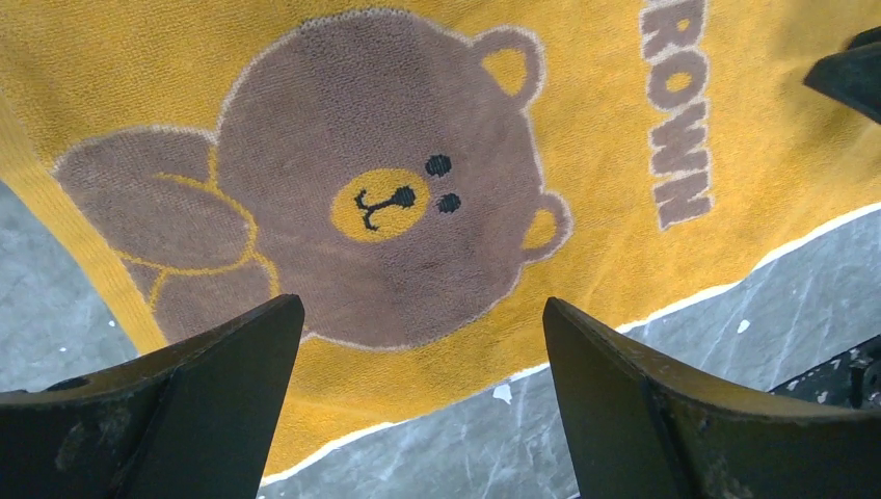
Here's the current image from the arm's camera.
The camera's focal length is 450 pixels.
If the gripper moved left, as seen from its wrist camera, would that carry it toward the small white scrap at (503, 390)?
=> No
From the camera's view, which way, left or right, would the gripper need to slide to meet the small white scrap at (503, 390)?
=> Right
